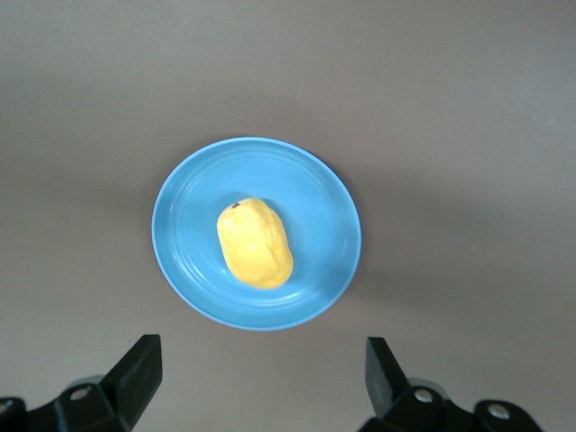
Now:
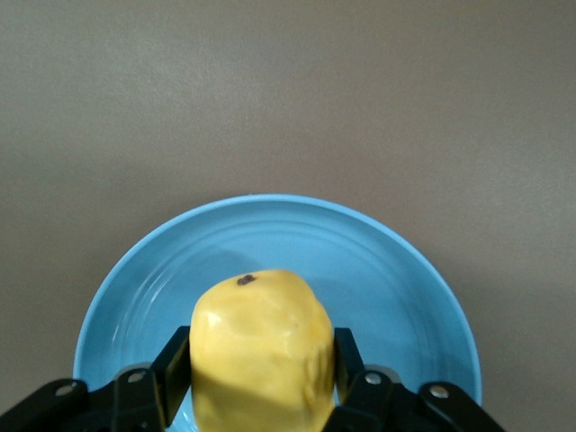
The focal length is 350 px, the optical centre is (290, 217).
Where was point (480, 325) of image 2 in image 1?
[369, 204]
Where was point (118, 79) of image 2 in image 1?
[151, 69]
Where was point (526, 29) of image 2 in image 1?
[394, 25]
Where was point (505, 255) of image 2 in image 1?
[383, 164]
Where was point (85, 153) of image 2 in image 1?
[138, 116]
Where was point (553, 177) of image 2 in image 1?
[411, 118]
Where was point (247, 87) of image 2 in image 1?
[228, 71]
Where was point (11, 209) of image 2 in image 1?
[100, 151]
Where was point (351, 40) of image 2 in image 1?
[288, 38]
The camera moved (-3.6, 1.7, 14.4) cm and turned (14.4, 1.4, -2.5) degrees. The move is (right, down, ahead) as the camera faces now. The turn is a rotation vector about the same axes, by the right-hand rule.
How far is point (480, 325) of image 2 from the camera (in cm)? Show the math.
In image 1: (369, 204)
Lens distortion: small
With the camera's turn undone = (369, 204) rotated by (-14.4, -1.4, 2.5) degrees = (360, 296)
Shift in x = 360 - 480 = -120 px
Pixels from centre = 360 - 290 = 70 px
Depth = (focal length * move right - pixels from centre * move ahead) / shift = (350 * (-3.6) - 70 * 14.4) / (-120) = (-1260 - 1008) / (-120) = -2268 / (-120) = 18.9 cm
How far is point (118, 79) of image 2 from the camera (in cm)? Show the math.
In image 1: (151, 69)
Lens distortion: small
With the camera's turn undone = (151, 69) rotated by (-14.4, -1.4, 2.5) degrees = (156, 158)
Shift in y = 158 - 79 = 79 px
Pixels from centre = 158 - 217 = -59 px
Depth = (focal length * move down - pixels from centre * move ahead) / shift = (350 * 1.7 - (-59) * 14.4) / 79 = (595 - (-849.6)) / 79 = 1444.6 / 79 = 18.3 cm
